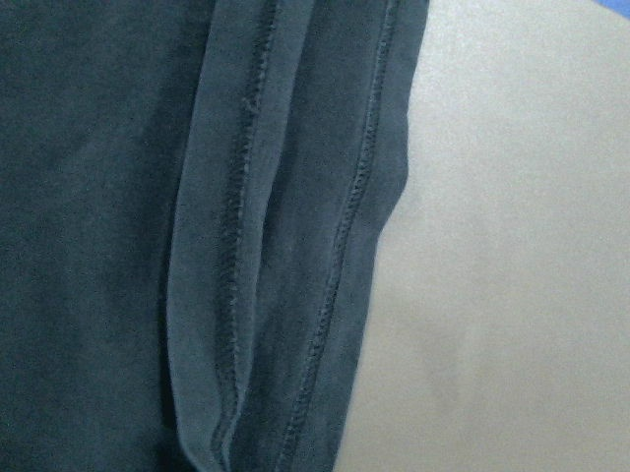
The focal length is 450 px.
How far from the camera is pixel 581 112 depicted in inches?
7.95

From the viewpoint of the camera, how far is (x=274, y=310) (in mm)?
158

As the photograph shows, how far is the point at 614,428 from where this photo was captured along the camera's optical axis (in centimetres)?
19.0

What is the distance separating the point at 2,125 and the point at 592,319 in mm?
235

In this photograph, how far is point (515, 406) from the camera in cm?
18.1

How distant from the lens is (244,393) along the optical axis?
0.504 feet

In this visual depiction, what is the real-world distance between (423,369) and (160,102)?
13.6cm

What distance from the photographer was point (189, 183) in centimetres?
15.5

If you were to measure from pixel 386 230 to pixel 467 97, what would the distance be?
6.7 cm

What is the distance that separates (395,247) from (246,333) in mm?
66

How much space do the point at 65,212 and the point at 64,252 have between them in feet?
0.042

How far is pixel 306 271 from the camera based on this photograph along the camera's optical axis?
0.526 ft

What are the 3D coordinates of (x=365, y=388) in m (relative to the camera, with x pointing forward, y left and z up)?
(0.169, -0.018, -0.058)

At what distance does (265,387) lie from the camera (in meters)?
0.156

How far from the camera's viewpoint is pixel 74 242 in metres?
0.147

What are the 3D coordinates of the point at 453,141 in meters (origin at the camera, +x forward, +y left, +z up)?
(0.187, -0.056, 0.038)

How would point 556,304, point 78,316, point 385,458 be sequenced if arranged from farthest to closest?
1. point 556,304
2. point 385,458
3. point 78,316

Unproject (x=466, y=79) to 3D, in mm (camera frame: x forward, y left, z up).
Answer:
(191, -63, 65)

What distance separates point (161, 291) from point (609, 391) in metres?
0.186

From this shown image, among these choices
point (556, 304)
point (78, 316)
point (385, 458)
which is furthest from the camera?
point (556, 304)

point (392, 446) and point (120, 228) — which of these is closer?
point (120, 228)

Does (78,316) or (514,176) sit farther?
(514,176)

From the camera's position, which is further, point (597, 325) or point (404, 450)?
point (597, 325)
